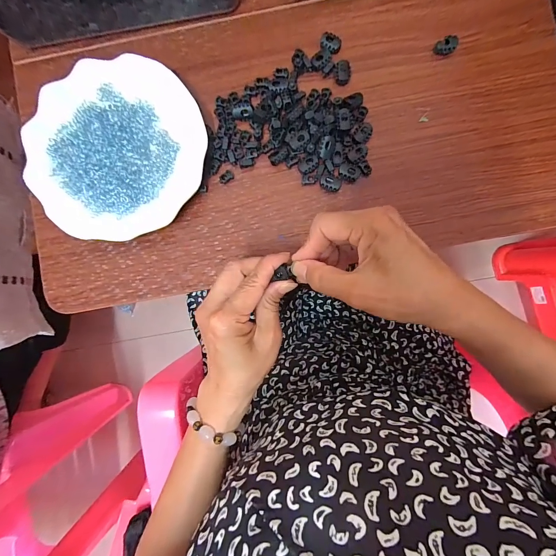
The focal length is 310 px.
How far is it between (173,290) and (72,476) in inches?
31.17

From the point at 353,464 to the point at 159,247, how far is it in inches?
10.61

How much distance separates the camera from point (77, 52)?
0.334 m

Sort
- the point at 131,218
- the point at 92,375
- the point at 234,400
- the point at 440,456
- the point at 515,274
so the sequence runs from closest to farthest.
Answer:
the point at 440,456
the point at 234,400
the point at 131,218
the point at 515,274
the point at 92,375

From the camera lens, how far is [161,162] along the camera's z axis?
323 mm

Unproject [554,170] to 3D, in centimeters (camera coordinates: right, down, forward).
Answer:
(28.5, -11.0, 31.9)

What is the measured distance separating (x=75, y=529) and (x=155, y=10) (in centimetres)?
66.3

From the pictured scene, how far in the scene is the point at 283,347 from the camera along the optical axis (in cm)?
43.6

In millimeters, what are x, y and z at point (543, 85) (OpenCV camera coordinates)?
(273, -198, 318)

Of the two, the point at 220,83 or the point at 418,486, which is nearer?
the point at 418,486

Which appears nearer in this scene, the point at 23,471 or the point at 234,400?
the point at 234,400

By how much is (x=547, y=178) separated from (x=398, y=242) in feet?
0.788

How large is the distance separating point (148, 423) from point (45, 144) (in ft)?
1.049

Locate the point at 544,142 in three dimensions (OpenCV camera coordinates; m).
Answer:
(0.273, -0.139, 0.317)

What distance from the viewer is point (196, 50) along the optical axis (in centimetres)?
34.5

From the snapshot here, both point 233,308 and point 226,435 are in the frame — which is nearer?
point 233,308

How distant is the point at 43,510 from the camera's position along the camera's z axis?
73.0cm

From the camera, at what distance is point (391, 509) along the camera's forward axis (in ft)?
0.556

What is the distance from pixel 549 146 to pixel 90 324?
111.7 centimetres

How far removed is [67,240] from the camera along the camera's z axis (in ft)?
1.102

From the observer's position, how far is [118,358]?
33.20 inches

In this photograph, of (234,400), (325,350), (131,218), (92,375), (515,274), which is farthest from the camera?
(92,375)

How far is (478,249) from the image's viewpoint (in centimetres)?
81.5
